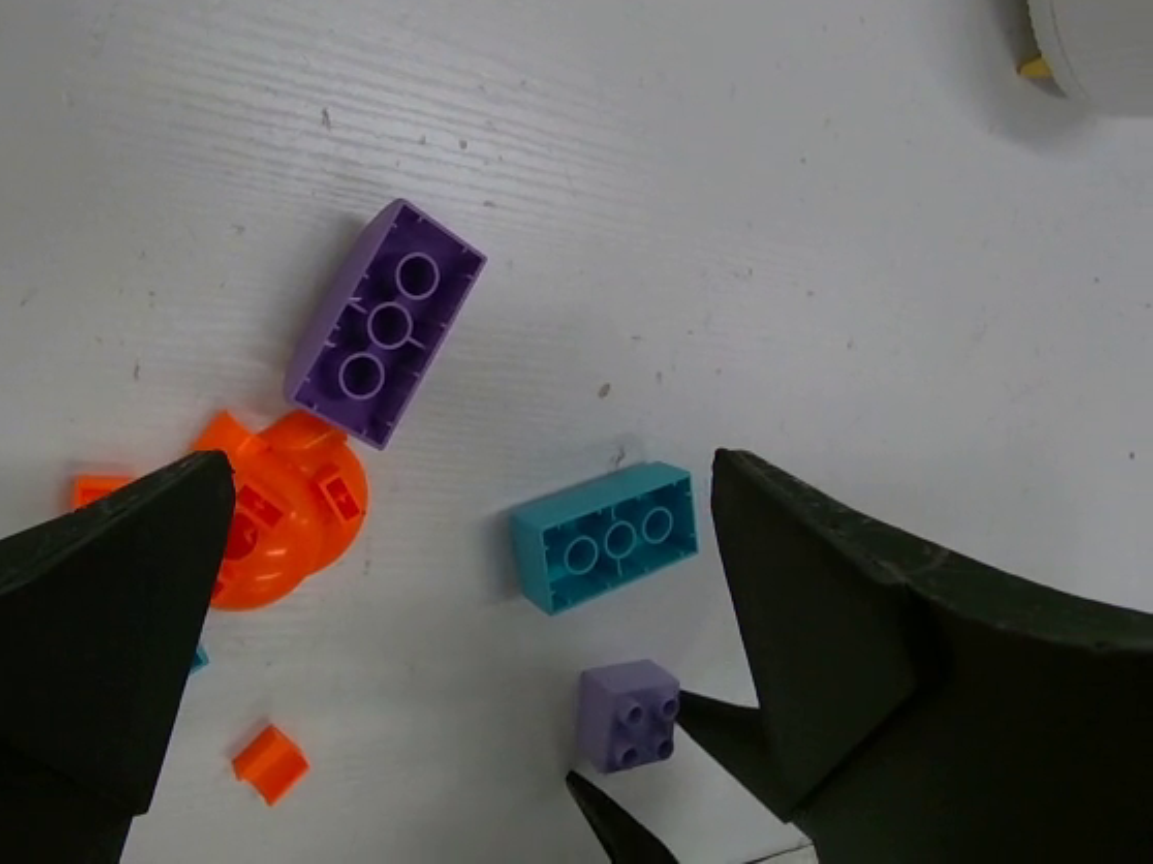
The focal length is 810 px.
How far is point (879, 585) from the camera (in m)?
0.085
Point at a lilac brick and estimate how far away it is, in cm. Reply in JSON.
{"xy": [627, 716], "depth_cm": 28.5}
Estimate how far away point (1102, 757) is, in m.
0.056
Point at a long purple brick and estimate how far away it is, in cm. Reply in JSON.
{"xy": [385, 321], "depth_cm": 23.2}
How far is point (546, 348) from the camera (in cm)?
27.5
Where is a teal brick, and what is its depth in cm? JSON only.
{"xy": [606, 534], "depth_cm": 27.2}
